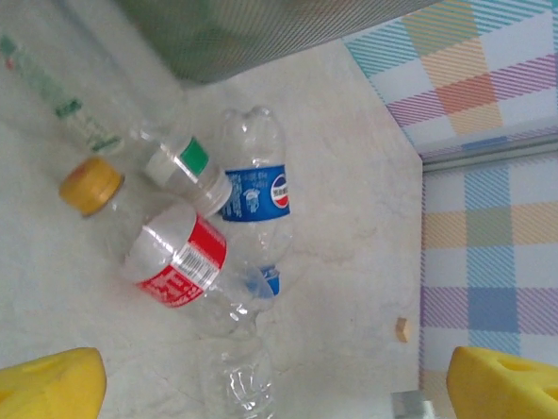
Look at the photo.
(1) Is the gripper's left side, from the camera's view, the side facing the red-label bottle at pixel x=176, y=258?
A) yes B) no
Solution: A
(2) Suppose the picture is drawn on a screen starting at its top row. Which shows up first, the blue-label bottle at pixel x=256, y=193 or the red-label bottle at pixel x=176, y=258?
A) the red-label bottle B) the blue-label bottle
Solution: B
